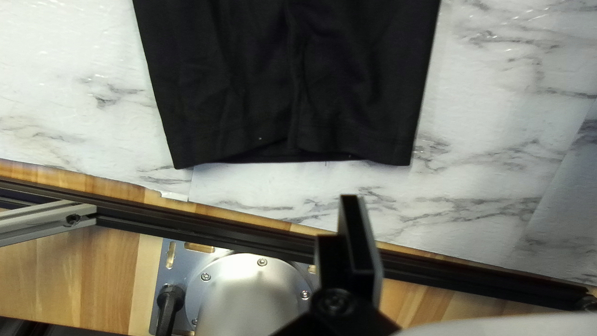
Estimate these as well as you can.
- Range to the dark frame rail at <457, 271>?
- approx. 18.5 in
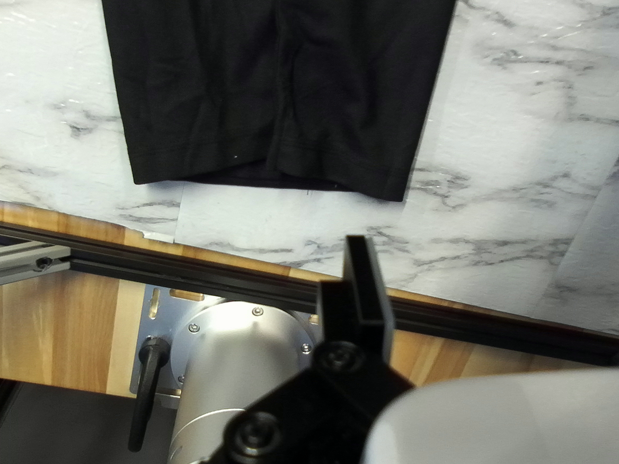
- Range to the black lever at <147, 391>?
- approx. 18.3 in
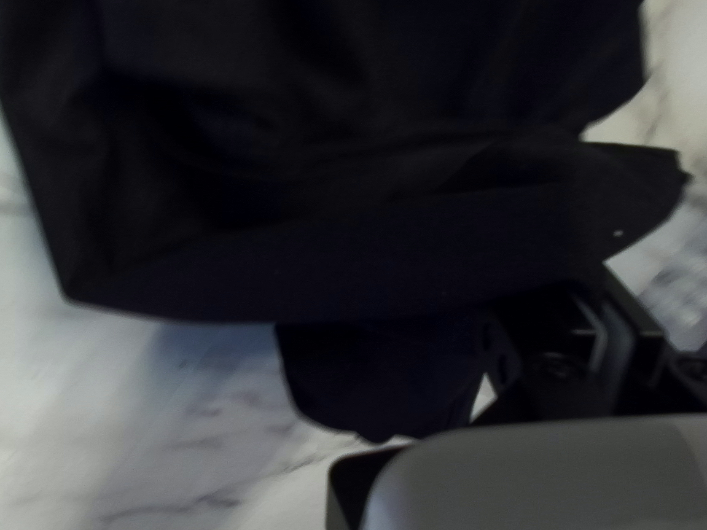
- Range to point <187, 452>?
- approx. 13.5 in
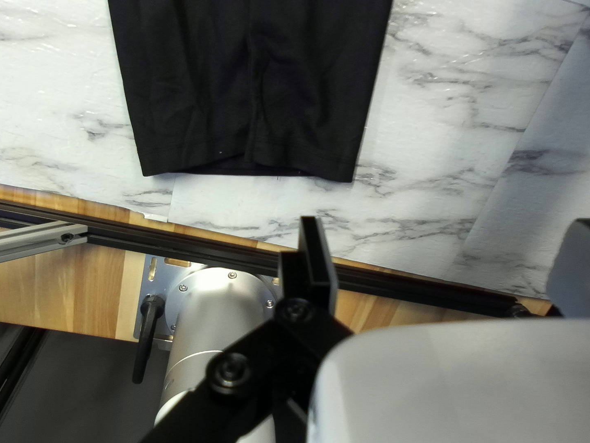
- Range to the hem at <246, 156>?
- approx. 15.5 in
